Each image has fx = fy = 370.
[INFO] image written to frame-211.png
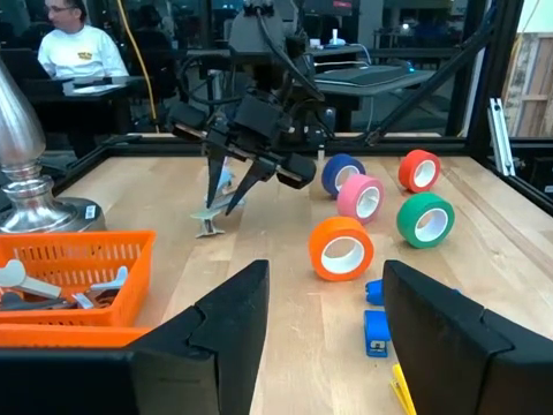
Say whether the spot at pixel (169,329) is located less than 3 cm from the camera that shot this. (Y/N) N
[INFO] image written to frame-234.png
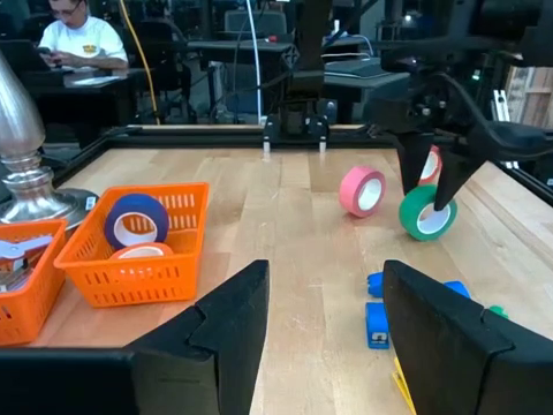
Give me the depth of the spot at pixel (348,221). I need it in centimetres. About 47.8 cm.
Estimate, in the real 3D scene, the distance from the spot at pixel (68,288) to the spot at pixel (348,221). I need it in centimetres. Roughly 32.0 cm in a straight line.
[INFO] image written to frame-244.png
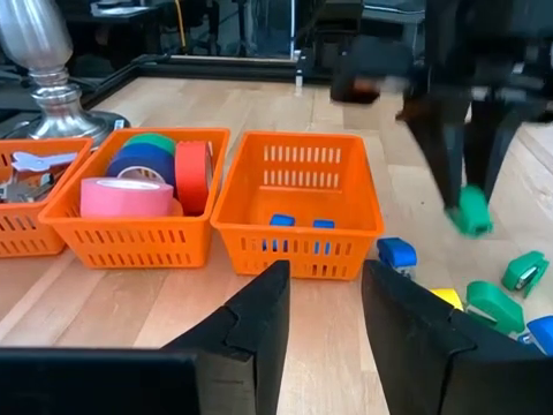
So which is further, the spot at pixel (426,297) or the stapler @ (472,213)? The stapler @ (472,213), it's more distant.
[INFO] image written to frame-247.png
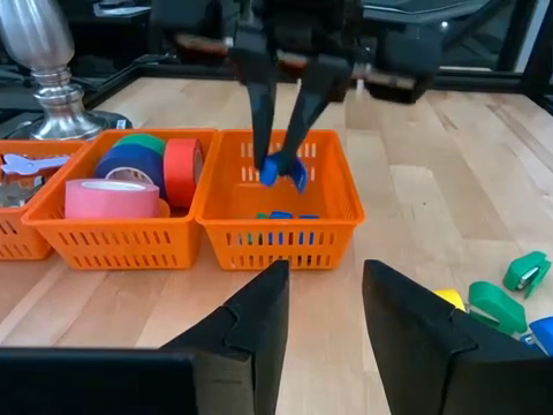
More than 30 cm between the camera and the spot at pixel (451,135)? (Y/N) Y
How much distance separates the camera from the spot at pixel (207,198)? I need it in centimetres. It's about 28.4 cm away.
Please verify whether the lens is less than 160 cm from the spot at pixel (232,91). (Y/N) Y
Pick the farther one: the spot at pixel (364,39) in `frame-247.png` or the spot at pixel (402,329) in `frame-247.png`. The spot at pixel (364,39) in `frame-247.png` is more distant.
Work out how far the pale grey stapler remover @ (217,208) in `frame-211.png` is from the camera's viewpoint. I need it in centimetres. 47.3 cm.
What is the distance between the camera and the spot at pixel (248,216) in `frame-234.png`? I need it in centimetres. Roughly 49.3 cm.
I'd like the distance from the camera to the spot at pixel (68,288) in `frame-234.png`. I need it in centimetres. Around 36.0 cm.
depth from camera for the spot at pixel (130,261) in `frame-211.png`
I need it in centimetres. The depth is 36.4 cm.
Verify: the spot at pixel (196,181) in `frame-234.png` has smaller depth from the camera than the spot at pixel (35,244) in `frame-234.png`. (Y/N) N
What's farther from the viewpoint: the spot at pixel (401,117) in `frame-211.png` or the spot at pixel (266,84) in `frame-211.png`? Looks like the spot at pixel (401,117) in `frame-211.png`.
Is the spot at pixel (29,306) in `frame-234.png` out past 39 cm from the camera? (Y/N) N
